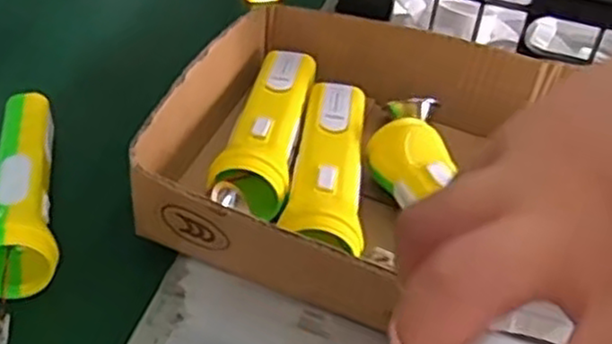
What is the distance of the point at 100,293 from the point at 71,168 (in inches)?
5.38

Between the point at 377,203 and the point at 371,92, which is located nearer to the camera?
the point at 377,203

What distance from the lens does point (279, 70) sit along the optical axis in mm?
539

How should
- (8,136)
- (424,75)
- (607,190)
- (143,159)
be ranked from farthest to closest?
(424,75) > (8,136) > (143,159) > (607,190)

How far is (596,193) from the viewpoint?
0.622 ft

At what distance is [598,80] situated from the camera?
0.224 metres

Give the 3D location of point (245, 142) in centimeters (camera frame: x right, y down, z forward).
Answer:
(-4.0, -1.9, 46.7)

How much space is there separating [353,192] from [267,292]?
80 millimetres

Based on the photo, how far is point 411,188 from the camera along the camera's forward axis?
0.465m

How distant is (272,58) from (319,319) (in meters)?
0.214

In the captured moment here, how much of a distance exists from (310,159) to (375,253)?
0.253 ft

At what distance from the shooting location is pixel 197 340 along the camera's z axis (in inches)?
16.35

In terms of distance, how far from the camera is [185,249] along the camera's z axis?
45.0 centimetres

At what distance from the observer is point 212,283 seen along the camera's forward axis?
1.460ft

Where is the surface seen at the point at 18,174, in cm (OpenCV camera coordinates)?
(-18.5, 0.2, 44.9)

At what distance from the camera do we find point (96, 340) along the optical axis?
0.474m

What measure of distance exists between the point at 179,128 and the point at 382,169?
5.39 inches

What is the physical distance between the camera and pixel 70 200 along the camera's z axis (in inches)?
22.19

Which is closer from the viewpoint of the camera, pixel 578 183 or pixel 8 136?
pixel 578 183

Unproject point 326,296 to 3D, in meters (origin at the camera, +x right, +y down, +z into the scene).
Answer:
(0.011, 0.072, 0.426)

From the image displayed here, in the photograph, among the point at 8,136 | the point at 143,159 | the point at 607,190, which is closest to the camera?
the point at 607,190

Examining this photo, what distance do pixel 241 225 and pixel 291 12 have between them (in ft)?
0.713
